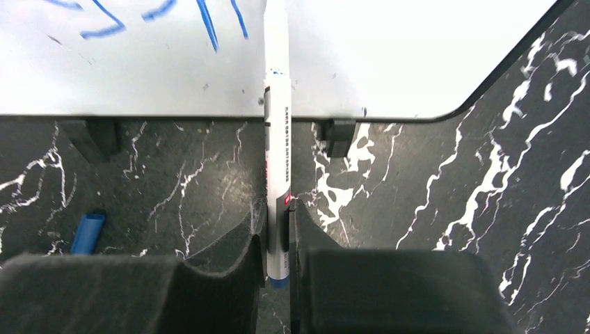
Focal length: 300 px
The real-world distance between the white marker at x=276, y=125 and the point at x=264, y=157 is approximately 10.0 cm.
Between the white marker at x=276, y=125 and the whiteboard at x=389, y=56, the more distant from the lens is the whiteboard.
Taking depth into account, the point at x=172, y=39 and the whiteboard at x=389, y=56 are 9.3 cm apart.
The distance from the camera to the point at x=264, y=157 comes out to 20.8 cm.
From where the picture was taken, the point at x=558, y=113 is about 21.1 cm away.
The estimated distance from the point at x=296, y=120 to the point at x=558, y=113 is 18.6 cm.
